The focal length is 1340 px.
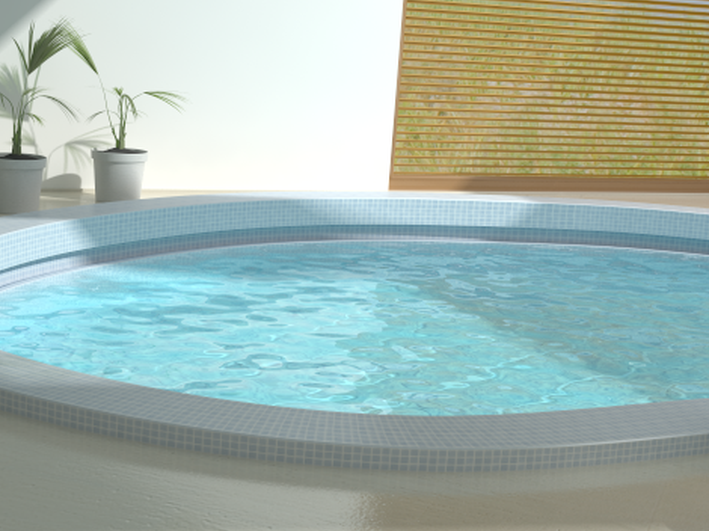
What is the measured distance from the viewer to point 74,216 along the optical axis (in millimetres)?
8319

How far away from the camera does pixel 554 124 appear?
18.2m

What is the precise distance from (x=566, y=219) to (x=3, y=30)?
4.56 m

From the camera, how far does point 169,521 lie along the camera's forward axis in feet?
12.2

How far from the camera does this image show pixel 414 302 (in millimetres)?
8161

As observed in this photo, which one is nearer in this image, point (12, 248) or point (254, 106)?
point (12, 248)

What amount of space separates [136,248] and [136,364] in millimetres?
2762

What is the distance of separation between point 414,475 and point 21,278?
434cm

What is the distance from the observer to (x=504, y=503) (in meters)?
4.10

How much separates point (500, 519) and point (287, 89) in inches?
275

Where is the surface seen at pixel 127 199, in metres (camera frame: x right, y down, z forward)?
(-1.63, -0.47, 9.52)

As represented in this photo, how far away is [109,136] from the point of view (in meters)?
9.99

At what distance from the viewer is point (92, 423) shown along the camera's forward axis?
4431 mm

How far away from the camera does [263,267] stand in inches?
350

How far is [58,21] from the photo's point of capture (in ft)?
31.7

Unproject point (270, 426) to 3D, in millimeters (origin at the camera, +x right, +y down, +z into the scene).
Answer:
(-277, 530, 4401)

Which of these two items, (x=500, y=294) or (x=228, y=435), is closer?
(x=228, y=435)

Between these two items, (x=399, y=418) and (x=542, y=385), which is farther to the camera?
(x=542, y=385)

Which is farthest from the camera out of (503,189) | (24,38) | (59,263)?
(503,189)

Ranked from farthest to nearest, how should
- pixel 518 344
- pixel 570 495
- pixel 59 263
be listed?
pixel 59 263
pixel 518 344
pixel 570 495

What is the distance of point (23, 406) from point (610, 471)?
1990 mm

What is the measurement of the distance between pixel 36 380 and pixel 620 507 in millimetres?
2045

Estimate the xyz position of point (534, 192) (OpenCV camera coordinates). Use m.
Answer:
(1.56, -0.64, 11.74)
